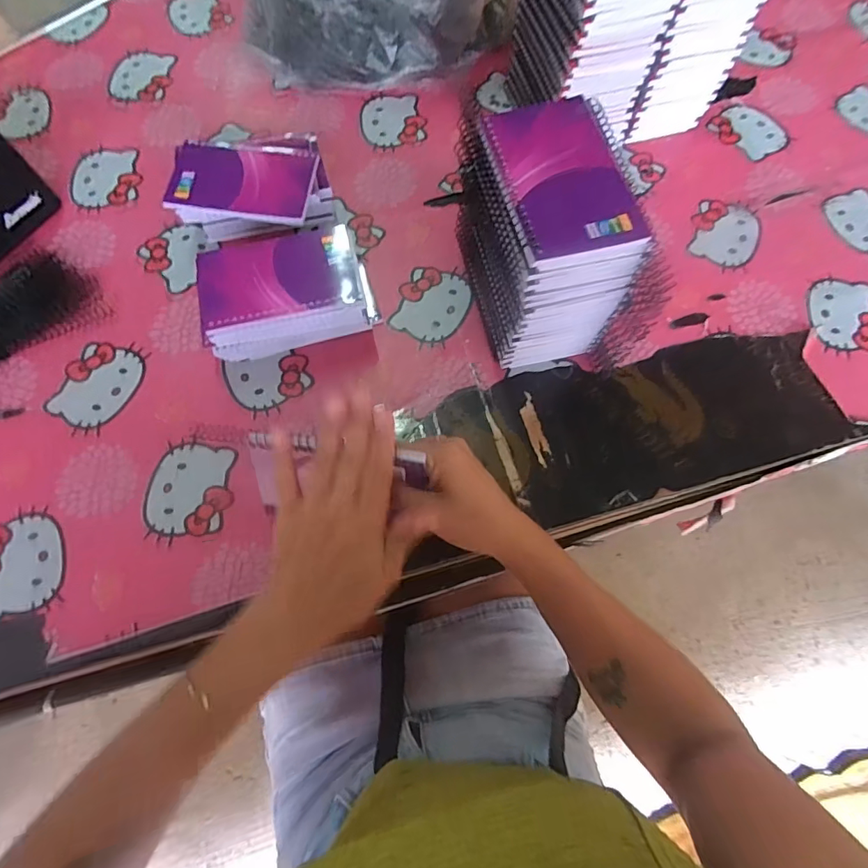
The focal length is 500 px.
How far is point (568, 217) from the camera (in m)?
0.361
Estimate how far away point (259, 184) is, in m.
0.457
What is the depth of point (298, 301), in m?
0.418
